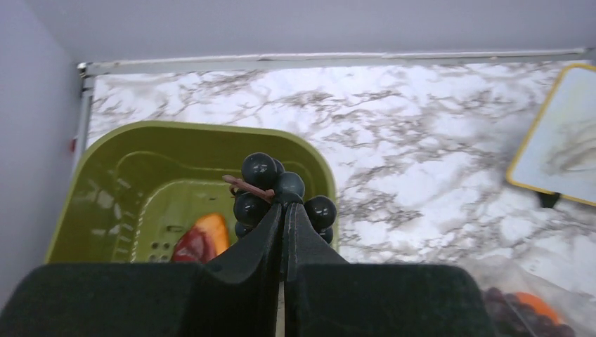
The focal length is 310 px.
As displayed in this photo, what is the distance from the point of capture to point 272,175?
160mm

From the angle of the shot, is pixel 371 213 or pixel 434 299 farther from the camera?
pixel 371 213

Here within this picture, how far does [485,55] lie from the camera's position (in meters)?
0.699

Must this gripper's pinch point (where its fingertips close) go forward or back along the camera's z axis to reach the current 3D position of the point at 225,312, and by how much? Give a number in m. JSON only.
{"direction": "back", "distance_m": 0.105}

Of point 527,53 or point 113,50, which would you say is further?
point 527,53

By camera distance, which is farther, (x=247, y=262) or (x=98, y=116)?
(x=98, y=116)

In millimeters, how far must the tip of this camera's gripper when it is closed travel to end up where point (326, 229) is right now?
24

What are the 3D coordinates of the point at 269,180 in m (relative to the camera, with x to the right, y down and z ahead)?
(-0.016, 0.004, 0.160)

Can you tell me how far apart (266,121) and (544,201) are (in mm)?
526

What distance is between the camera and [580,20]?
67.7 cm

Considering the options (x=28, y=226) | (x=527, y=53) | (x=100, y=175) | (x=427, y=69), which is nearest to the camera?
(x=100, y=175)

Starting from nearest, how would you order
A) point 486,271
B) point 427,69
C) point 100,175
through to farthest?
point 100,175, point 486,271, point 427,69

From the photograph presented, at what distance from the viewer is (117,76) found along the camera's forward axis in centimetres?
55.8

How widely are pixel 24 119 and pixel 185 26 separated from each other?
0.285 meters

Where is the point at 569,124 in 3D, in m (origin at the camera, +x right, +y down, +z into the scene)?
(0.446, -0.079, 0.498)

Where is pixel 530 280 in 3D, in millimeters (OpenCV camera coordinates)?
(383, 180, 500)

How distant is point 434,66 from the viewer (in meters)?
0.663

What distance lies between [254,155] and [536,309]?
18.27 inches

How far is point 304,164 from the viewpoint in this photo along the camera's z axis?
0.380m

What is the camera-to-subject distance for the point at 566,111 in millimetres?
492

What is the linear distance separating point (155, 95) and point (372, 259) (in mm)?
475

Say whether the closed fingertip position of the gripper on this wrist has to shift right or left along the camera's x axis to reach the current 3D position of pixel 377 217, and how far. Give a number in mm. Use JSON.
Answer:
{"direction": "right", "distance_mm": 135}

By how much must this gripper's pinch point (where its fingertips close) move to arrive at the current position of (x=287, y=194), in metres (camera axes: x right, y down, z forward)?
(0.001, -0.008, 0.003)

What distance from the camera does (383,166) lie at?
55.0cm

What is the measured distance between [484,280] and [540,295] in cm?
9.6

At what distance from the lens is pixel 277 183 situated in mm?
160

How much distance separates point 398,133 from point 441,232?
0.643 ft
